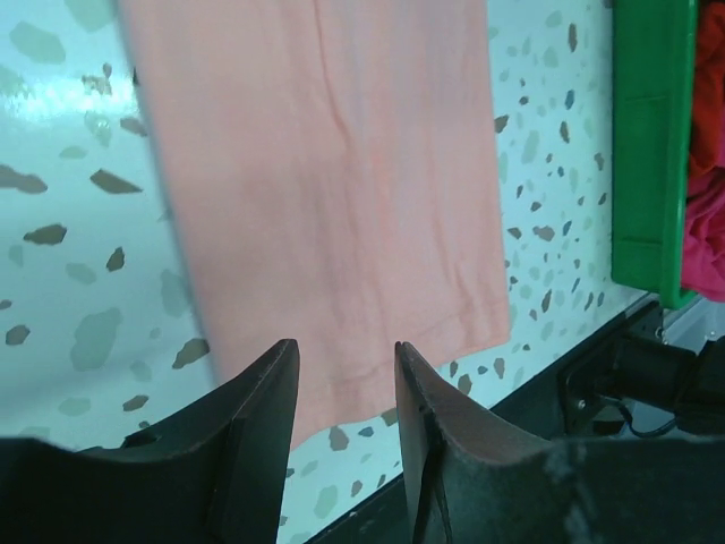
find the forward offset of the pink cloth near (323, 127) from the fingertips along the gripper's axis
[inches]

Roughly 5.1 in.

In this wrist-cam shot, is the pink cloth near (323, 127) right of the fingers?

nope

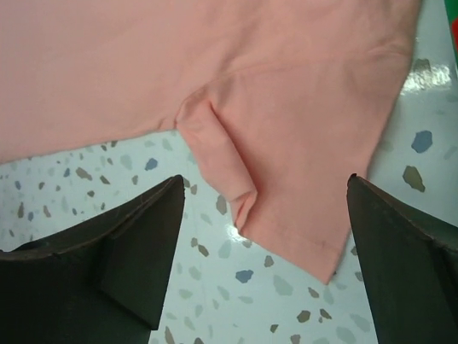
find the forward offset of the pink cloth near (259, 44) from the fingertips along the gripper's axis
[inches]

Roughly 6.4 in.

